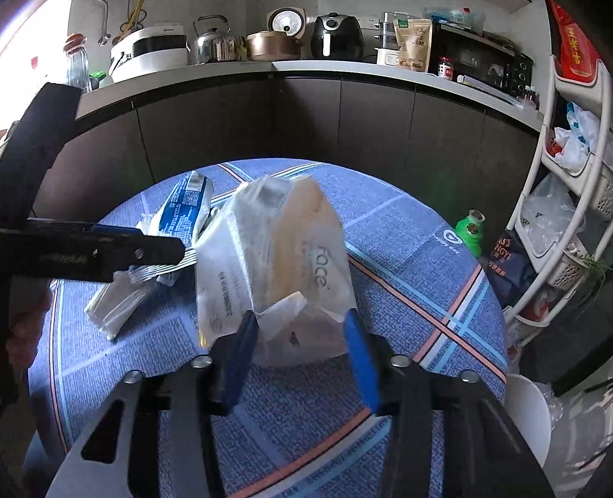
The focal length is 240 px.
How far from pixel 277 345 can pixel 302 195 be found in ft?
0.302

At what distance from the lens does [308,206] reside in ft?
0.494

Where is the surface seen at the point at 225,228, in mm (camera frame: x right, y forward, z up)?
(-47, 133, 12)

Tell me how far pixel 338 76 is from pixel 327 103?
5.15 inches

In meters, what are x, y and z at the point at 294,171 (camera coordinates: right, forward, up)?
(-0.019, 0.376, 0.125)

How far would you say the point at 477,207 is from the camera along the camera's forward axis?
861 mm

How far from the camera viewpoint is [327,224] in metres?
0.153

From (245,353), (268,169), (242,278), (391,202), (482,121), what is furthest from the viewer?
(482,121)

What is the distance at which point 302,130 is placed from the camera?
38.98 inches

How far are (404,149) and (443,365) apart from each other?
36.62 inches

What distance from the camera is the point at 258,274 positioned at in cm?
12.3

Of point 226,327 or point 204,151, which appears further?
point 204,151

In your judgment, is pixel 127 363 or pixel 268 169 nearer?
pixel 127 363

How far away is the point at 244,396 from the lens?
0.426 ft

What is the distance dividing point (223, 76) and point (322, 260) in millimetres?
828

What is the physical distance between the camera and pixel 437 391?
63mm

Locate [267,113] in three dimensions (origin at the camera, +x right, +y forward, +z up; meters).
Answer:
(-0.171, 0.949, 0.608)

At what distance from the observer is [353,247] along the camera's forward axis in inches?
9.41

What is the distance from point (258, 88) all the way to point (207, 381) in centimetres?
106.0

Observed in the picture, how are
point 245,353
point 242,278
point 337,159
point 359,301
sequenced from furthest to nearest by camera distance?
point 337,159 > point 359,301 > point 242,278 > point 245,353

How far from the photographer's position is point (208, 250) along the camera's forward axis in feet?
0.447

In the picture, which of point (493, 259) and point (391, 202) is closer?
point (391, 202)
